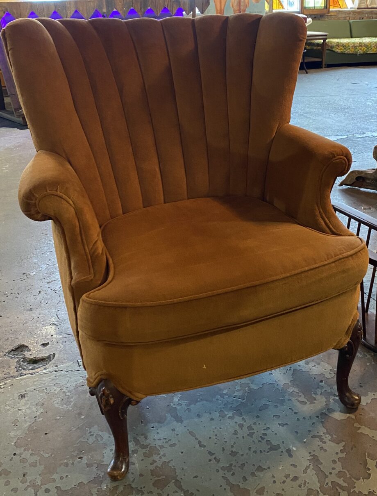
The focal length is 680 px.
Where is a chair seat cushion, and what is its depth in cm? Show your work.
Pixel: (211, 269)
Endpoints: (82, 297), (364, 248)
Span in the image = sqrt((364 - 82)**2 + (297 - 248)**2) = 286 px
True span ~ 60.8 cm
Depth = focal length * true span / span in the image = 680 * 60.8 / 286 = 144.6 cm
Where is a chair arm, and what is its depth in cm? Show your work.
Pixel: (67, 216)
Endpoints: (36, 153), (97, 285)
Span in the image = sqrt((97 - 36)**2 + (285 - 153)**2) = 145 px
True span ~ 30.3 cm
Depth = focal length * true span / span in the image = 680 * 30.3 / 145 = 142.1 cm
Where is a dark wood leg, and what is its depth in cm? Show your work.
Pixel: (115, 423)
Endpoints: (107, 379), (122, 477)
Span in the image = sqrt((122 - 107)**2 + (477 - 379)**2) = 99 px
True span ~ 21.4 cm
Depth = focal length * true span / span in the image = 680 * 21.4 / 99 = 147.0 cm
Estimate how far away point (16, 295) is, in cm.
216.7
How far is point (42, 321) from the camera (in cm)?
202.5
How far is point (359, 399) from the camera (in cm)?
164.8
